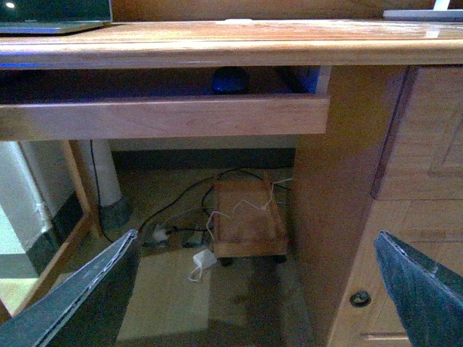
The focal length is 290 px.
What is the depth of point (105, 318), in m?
0.079
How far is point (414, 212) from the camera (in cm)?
44.6
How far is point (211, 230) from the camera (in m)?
1.135
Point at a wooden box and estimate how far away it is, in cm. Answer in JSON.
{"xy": [247, 217], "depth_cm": 109.8}
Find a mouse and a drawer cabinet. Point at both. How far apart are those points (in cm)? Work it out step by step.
Mouse: pixel (230, 80), depth ≈ 35.2 cm
Drawer cabinet: pixel (412, 181), depth ≈ 41.6 cm
Gap across the image ≈ 29.3 cm
Depth gap = 41.6 - 35.2 = 6.4 cm
Straight-line distance = √(gap across the image² + depth gap²) = √(29.3² + 6.4²) = 30.0 cm
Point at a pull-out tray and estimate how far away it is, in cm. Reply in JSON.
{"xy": [167, 116], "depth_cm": 34.3}
